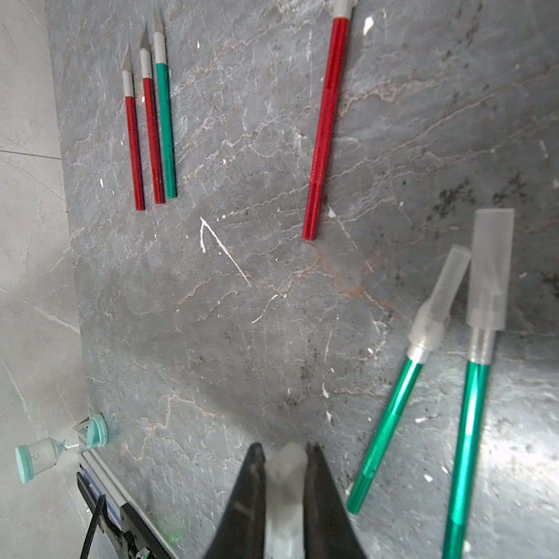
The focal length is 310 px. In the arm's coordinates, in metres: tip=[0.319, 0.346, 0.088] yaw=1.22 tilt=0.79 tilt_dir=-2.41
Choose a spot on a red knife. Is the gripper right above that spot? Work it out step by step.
Red knife: at (324, 126)
Going straight down, the gripper lands at: (393, 378)
Gap right in the picture ≈ -0.036 m
Gap up in the picture ≈ 0.113 m
Picture right, in the arm's axes = (cos(yaw), sin(yaw)) = (cos(1.22), sin(1.22)) = (0.344, 0.939)
Picture up, in the arm's axes = (-sin(yaw), cos(yaw)) = (-0.939, 0.344)
Move = gap right × picture right + gap up × picture up = -0.036 × (0.344, 0.939) + 0.113 × (-0.939, 0.344) = (-0.118, 0.005) m
New position = tip + move = (0.319, 0.346) + (-0.118, 0.005) = (0.201, 0.351) m
Distance to move = √((-0.118)² + 0.005²) = 0.118 m
Lined up (within 0.02 m)? 0.118 ≥ 0.02, so no
